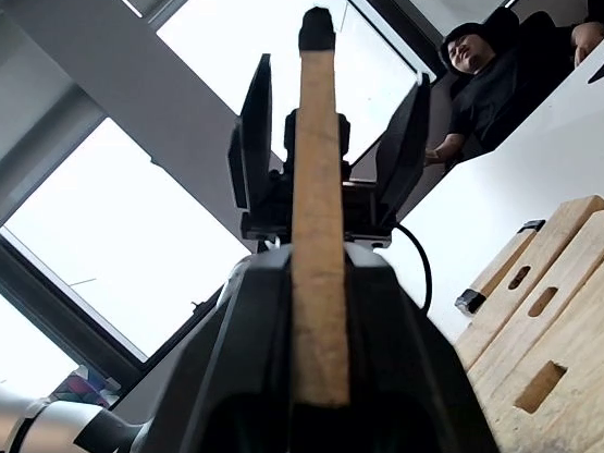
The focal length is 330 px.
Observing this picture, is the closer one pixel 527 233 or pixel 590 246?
pixel 590 246

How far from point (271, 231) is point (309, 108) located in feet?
0.211

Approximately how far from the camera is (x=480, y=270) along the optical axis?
392 millimetres

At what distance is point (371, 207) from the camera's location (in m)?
0.175

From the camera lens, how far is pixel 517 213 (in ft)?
1.419

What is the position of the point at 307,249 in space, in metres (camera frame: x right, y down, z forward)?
(0.001, 0.006, 0.085)

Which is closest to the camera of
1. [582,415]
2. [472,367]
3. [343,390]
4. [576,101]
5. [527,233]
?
[343,390]

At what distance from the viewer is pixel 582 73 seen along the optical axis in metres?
0.705

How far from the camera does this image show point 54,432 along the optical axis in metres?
0.238

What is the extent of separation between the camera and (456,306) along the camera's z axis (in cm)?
34.9

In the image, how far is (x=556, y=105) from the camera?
2.207ft

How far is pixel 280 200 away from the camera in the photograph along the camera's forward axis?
0.162 metres

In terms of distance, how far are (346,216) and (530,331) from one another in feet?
0.570

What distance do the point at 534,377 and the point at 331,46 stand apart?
22.1cm

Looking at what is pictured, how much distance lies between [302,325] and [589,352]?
8.06 inches

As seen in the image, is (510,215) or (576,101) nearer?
(510,215)

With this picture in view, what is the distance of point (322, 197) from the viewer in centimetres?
9.3

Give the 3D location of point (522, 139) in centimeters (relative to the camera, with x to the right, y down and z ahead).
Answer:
(43.9, -17.1, 65.8)

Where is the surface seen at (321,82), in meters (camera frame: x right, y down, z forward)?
(0.007, -0.048, 0.113)

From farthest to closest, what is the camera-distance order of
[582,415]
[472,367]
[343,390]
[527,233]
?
[527,233] > [472,367] > [582,415] > [343,390]

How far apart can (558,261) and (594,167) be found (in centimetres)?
19.1

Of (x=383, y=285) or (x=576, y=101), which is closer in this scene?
(x=383, y=285)

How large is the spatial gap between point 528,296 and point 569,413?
0.117m
